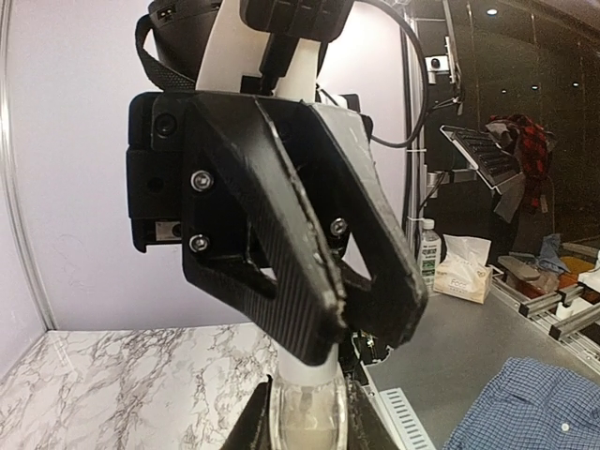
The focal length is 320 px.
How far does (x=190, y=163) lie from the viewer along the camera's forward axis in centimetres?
9.0

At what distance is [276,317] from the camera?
6.2 cm

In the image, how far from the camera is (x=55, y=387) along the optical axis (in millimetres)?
445

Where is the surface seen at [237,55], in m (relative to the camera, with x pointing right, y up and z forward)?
(-0.026, 0.067, 0.108)

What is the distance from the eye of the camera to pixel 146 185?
0.342 feet

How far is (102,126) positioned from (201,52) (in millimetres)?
619

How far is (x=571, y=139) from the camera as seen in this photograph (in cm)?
236.4

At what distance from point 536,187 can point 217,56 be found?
5.003ft

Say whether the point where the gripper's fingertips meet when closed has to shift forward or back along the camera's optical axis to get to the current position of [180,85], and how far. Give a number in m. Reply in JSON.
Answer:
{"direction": "forward", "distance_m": 0.065}

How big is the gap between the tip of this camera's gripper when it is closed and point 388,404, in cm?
43.0

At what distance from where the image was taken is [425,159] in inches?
27.45

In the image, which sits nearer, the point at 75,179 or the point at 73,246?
the point at 75,179

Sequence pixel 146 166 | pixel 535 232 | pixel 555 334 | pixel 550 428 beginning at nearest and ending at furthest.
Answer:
pixel 146 166 → pixel 550 428 → pixel 555 334 → pixel 535 232

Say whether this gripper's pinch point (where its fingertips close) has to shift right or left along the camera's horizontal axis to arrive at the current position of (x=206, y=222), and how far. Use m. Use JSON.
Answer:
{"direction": "left", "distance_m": 0.032}

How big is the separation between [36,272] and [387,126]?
98.9cm

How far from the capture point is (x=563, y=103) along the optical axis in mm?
2262

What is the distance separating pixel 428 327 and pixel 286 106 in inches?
25.45

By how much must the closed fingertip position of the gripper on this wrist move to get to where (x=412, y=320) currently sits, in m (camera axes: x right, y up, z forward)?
(0.020, 0.036, -0.036)

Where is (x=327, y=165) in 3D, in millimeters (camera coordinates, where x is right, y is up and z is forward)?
(6, 18, 87)

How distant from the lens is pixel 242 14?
0.086 m

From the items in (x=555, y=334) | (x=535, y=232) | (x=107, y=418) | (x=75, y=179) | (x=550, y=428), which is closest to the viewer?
(x=550, y=428)

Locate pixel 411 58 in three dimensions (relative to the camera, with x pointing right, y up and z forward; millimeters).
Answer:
(242, 395, 626)

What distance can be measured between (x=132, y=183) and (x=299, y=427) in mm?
96

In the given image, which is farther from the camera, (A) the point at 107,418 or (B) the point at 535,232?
(B) the point at 535,232

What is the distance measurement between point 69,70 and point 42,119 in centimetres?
13.7

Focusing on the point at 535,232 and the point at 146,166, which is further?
the point at 535,232

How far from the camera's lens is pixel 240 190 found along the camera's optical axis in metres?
0.071
